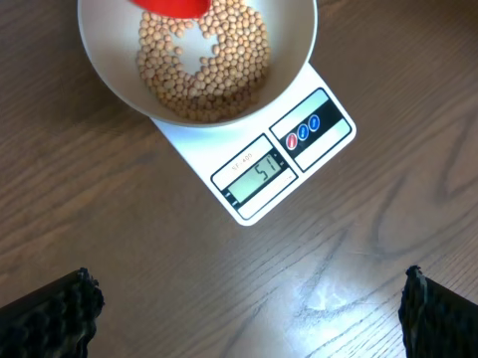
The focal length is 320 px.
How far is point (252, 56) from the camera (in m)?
0.289
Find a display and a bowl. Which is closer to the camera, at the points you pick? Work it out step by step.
Display: at (265, 169), depth ≈ 31.1 cm
Bowl: at (110, 18), depth ≈ 24.8 cm
Compare the depths: 24.8 < 31.1
Closer to the camera: bowl
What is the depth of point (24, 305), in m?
0.070
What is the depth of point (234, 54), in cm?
28.6
